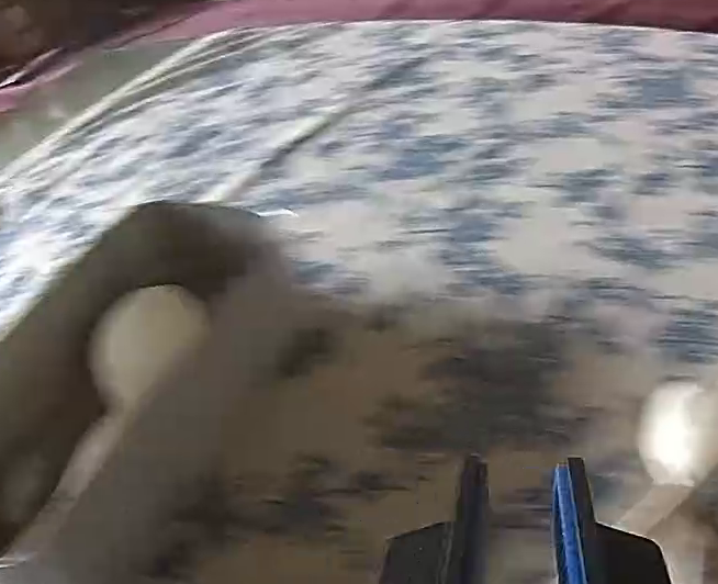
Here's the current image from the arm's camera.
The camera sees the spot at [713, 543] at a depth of 0.191 m.
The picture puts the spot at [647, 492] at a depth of 0.215 m.
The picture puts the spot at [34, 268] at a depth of 0.468 m.
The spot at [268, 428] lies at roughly 0.287 m from the camera.
